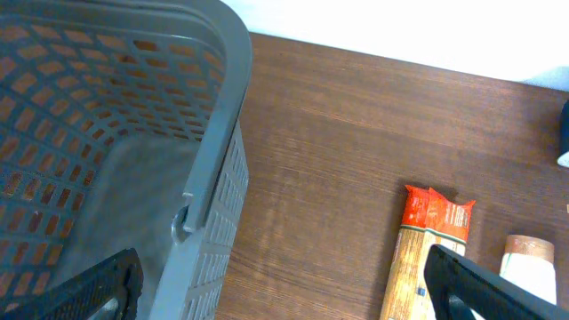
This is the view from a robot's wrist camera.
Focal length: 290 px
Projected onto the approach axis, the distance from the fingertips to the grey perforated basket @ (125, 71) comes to 25 cm.
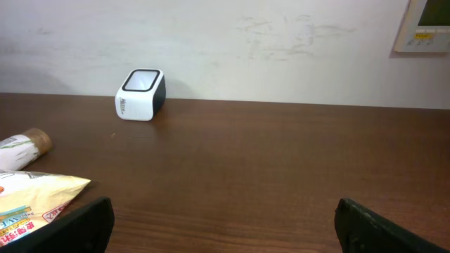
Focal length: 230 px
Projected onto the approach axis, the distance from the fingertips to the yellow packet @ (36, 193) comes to 13 cm.
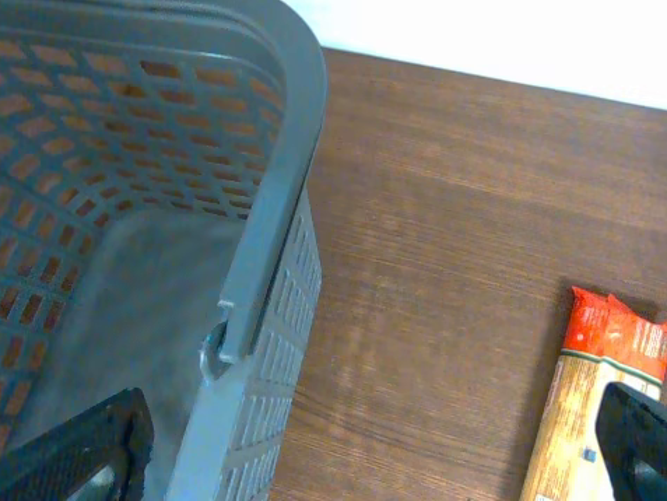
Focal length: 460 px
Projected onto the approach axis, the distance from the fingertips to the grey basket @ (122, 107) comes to 25 cm.
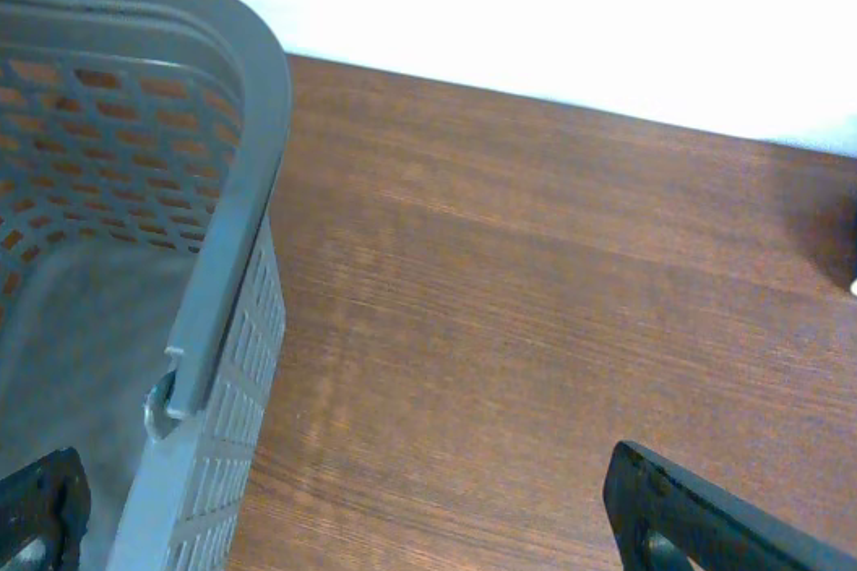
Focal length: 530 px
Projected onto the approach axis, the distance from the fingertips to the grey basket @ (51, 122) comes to 26 cm.
